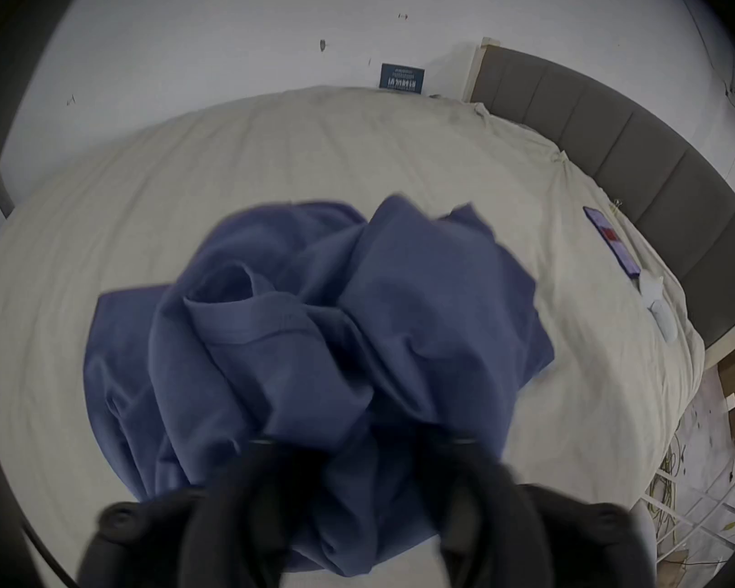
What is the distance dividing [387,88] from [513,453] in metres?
1.123

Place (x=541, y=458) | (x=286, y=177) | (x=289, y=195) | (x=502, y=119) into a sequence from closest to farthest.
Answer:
1. (x=541, y=458)
2. (x=289, y=195)
3. (x=286, y=177)
4. (x=502, y=119)

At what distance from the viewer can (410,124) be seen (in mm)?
462

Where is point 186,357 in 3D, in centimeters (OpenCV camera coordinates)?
(-7.3, 2.4, 8.5)

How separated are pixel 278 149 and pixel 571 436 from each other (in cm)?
47.8

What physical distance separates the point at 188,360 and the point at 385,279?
8.5 centimetres

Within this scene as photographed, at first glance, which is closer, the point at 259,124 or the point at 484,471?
the point at 484,471

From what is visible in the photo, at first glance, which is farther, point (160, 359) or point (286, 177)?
point (286, 177)

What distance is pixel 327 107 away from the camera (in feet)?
1.631

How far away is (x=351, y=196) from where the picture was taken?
0.265 metres

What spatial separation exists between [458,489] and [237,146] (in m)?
0.461

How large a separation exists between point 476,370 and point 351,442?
5.2cm

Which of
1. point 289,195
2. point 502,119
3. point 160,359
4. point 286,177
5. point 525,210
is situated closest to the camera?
point 160,359

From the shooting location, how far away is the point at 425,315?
9.2cm

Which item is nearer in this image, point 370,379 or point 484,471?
point 484,471

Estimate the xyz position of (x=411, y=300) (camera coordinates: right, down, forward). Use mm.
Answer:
(16, 2, 94)

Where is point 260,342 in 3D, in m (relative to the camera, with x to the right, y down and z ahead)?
(-0.037, 0.017, 0.084)

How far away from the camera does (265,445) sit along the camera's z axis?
0.221 feet

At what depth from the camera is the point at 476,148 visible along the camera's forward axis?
42.6cm

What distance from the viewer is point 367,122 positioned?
1.431 feet

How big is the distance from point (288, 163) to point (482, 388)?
33.2 cm

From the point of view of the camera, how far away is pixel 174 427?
2.81 inches

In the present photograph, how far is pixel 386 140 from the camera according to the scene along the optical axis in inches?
14.86
